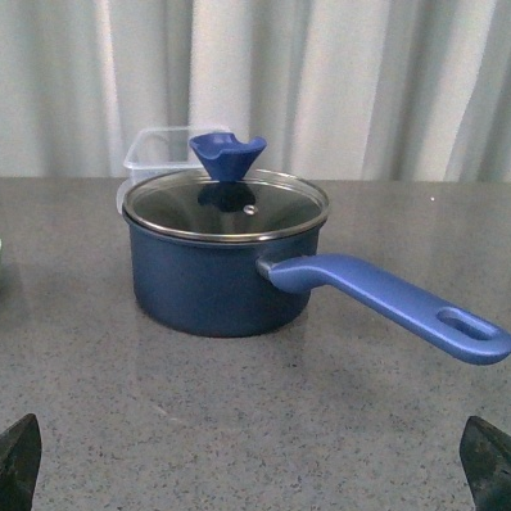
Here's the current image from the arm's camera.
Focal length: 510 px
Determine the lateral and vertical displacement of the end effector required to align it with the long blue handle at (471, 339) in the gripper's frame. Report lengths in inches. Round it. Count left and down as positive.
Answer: (-5, 2)
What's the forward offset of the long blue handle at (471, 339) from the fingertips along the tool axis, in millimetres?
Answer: 123
